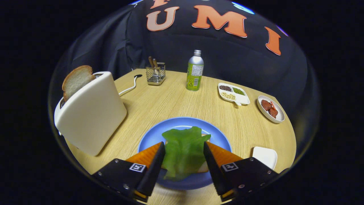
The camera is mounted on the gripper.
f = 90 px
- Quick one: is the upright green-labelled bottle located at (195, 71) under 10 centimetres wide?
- yep
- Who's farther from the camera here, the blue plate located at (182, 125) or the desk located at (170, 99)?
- the desk
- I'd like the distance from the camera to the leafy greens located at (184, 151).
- 14.1 centimetres
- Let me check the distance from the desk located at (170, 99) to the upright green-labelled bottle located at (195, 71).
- 15.5 centimetres
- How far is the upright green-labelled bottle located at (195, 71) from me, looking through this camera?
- 33.0 centimetres
